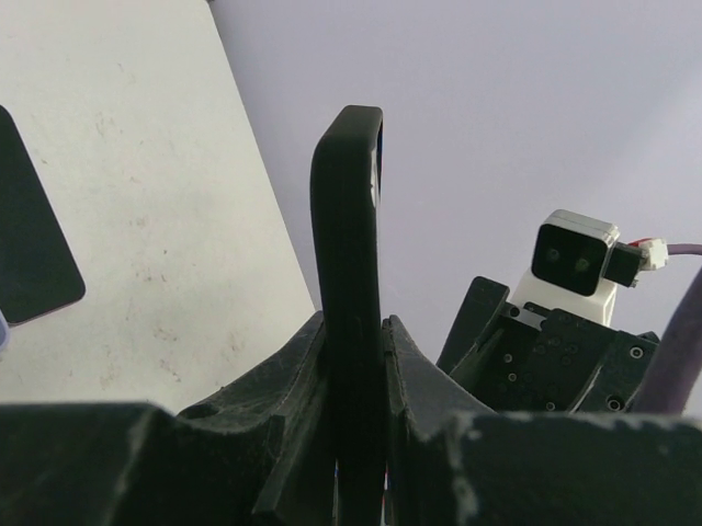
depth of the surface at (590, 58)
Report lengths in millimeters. 682 mm.
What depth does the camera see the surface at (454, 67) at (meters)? 0.725 m.
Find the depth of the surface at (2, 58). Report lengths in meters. 0.366 m.
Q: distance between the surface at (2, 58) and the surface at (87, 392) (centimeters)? 25.6 cm.
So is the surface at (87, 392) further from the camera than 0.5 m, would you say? Nope.
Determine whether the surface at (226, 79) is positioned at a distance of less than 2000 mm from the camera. Yep.
